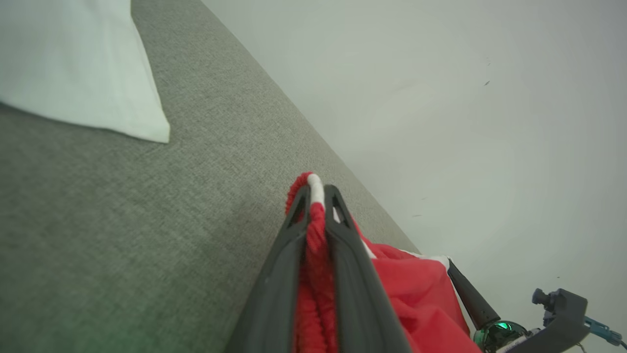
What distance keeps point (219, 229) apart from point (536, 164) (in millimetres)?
623

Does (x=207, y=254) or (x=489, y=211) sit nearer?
(x=207, y=254)

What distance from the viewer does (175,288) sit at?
0.069 m

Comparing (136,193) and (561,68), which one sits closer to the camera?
(136,193)

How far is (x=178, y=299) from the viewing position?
0.224 feet

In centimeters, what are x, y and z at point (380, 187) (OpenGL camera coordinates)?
(16.0, -3.5, -53.4)

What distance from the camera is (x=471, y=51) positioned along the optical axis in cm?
37.4

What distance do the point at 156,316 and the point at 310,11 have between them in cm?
42.9

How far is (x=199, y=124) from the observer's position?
0.105 m

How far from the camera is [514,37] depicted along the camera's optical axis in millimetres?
356

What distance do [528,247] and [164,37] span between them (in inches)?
32.41

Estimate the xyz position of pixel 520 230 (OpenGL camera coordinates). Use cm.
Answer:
(51.2, -14.2, -55.3)

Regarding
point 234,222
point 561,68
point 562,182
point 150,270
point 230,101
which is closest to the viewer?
point 150,270

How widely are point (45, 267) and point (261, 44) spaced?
43.0cm

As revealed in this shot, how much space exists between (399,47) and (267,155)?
1.190ft

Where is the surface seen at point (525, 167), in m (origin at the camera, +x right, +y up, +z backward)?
(0.444, 0.009, -0.469)

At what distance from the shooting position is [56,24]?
73 mm

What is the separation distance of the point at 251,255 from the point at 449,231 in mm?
616

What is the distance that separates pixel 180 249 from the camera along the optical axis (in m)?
0.075

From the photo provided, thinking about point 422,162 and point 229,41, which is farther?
point 422,162

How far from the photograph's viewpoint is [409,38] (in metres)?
0.377

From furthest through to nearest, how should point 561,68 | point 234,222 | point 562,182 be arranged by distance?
point 562,182, point 561,68, point 234,222

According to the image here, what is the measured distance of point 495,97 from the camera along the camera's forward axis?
40.6 cm
